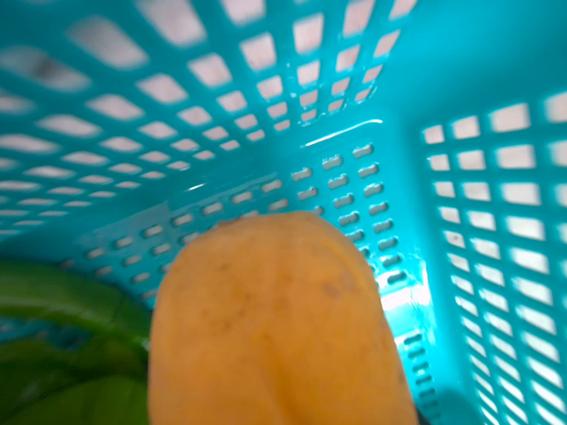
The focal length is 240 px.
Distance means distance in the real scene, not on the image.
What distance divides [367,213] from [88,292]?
0.460 ft

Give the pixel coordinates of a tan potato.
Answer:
[275,323]

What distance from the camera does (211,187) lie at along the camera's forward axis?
0.11 meters

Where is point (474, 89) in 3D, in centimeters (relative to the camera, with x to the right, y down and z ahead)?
(5.4, -3.2, 6.2)

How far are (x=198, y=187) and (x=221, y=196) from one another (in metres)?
0.01

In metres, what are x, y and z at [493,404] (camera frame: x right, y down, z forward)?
(0.111, 0.095, 0.118)

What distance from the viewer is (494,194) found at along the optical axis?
0.07 meters

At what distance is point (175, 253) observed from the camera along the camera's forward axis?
12.3 cm

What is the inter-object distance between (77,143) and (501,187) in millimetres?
122

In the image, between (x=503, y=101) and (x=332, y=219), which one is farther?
(x=332, y=219)

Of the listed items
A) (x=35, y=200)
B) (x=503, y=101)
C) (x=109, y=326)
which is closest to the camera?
(x=503, y=101)

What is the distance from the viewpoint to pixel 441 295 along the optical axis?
0.12 m

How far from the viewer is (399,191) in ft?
0.36

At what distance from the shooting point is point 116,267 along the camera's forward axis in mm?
127

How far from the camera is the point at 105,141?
0.07 m

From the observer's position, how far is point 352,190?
0.11m

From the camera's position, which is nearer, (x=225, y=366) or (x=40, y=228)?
(x=225, y=366)

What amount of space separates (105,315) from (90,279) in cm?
2.0
